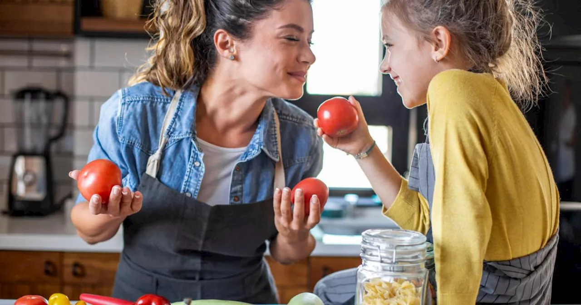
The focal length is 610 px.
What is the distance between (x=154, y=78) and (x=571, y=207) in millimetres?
1282

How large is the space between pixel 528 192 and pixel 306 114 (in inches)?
31.9

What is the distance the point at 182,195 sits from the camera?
1382 millimetres

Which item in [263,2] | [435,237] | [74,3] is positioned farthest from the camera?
[74,3]

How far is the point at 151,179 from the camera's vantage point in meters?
1.39

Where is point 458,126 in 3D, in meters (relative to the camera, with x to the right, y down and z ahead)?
(0.22, -0.03, 0.79)

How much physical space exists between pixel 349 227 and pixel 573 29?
119cm

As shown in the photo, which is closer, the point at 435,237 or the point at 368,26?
the point at 435,237

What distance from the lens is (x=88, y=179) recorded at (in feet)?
3.72

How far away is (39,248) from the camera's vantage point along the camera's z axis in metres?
2.19

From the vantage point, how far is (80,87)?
2.52 metres

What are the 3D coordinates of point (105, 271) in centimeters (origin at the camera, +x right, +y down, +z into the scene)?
(-67, 43, 221)

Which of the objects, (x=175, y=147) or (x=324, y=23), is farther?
(x=324, y=23)

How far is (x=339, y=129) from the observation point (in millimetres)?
1167

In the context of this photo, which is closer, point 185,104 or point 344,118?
point 344,118

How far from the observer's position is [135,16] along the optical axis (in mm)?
2402

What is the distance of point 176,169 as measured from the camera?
4.66 feet

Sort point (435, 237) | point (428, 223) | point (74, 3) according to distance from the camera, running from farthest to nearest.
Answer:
1. point (74, 3)
2. point (428, 223)
3. point (435, 237)

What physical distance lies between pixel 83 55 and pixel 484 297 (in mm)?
2071

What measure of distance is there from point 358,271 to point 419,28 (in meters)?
0.42

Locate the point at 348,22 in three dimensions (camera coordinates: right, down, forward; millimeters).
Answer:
(258, -574, 2713)

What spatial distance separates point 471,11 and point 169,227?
810mm

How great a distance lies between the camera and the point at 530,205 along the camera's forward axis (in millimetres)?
837
